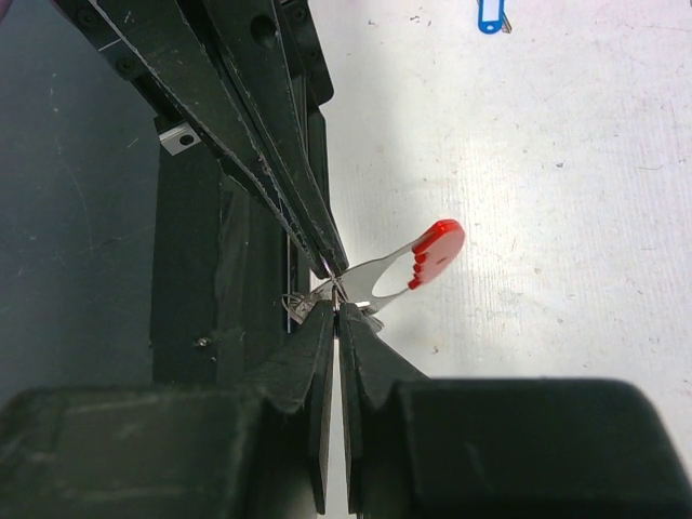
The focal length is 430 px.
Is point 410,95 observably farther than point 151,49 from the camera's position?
Yes

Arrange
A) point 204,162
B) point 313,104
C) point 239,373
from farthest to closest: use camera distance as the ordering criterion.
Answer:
point 204,162
point 239,373
point 313,104

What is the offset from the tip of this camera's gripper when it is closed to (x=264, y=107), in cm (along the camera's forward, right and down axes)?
(-1.6, -2.2, -6.6)

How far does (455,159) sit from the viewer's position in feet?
1.243

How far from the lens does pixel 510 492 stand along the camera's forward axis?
0.029m

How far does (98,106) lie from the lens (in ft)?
1.527

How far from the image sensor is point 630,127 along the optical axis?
14.00 inches

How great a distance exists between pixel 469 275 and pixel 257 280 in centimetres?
18.8

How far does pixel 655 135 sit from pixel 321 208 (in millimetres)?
349

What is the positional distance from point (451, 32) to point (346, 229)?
21.5 centimetres

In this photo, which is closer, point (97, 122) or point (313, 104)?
point (313, 104)

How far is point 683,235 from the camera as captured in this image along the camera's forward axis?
1.092 ft

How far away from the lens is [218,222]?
0.411 m

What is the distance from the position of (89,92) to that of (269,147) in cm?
45.2

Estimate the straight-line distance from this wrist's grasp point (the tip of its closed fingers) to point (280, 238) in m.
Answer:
0.257

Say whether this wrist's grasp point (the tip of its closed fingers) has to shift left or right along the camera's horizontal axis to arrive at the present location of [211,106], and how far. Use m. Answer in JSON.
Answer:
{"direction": "left", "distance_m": 0.038}

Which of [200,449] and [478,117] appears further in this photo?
[478,117]

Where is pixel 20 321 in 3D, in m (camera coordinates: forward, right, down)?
(0.434, -0.334, 0.066)

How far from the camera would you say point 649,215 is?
34.0 centimetres

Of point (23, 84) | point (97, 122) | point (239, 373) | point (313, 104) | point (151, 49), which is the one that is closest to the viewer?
point (151, 49)

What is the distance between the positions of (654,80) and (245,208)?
1.236 ft

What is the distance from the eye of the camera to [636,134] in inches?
13.92

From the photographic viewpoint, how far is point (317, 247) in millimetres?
149

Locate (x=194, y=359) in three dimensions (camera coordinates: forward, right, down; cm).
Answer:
(39.0, -13.7, 9.3)

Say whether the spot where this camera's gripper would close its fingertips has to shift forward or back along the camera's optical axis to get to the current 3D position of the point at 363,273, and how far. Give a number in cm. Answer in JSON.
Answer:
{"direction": "forward", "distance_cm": 2.9}

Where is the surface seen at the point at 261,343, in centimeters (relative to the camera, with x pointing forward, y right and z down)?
(38.1, -7.4, 7.6)

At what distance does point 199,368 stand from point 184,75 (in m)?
0.315
